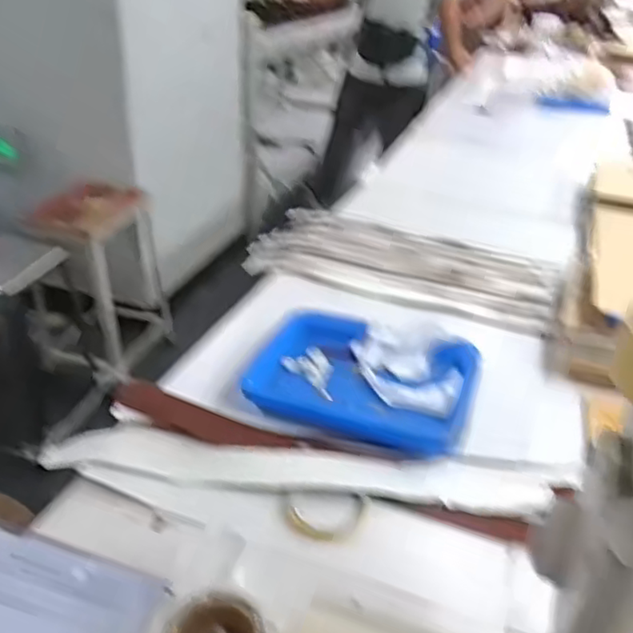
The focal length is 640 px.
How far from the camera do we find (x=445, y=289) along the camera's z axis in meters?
1.058

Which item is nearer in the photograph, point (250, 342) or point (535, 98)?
point (250, 342)

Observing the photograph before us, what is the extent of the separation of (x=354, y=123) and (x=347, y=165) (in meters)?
0.172

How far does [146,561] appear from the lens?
0.606 metres

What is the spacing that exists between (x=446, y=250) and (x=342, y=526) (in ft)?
2.254

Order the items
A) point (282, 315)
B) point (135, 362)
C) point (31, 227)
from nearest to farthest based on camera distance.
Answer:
point (282, 315) → point (31, 227) → point (135, 362)

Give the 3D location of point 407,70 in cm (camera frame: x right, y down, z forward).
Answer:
(33.7, -90.9, 236.6)

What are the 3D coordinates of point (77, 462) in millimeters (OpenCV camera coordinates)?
(-259, 158, 693)

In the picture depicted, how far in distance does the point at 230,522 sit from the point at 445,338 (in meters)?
0.395

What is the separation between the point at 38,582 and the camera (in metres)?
0.567

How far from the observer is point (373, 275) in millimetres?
1084

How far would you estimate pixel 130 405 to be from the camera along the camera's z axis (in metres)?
0.765

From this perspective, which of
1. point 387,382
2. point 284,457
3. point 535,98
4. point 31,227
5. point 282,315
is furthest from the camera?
point 535,98

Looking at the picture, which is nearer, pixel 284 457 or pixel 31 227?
pixel 284 457

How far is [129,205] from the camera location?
178.8 centimetres

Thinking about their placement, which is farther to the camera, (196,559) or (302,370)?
(302,370)

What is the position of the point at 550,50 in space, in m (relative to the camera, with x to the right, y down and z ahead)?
(0.831, -0.947, 2.281)

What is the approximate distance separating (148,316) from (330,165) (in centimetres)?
110.9

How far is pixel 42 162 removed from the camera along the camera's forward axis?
189.2 cm

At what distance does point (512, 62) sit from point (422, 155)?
3.198 ft

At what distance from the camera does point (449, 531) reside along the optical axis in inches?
26.17

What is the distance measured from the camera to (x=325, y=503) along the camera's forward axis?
676 mm

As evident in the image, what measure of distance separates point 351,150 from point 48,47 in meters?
1.226
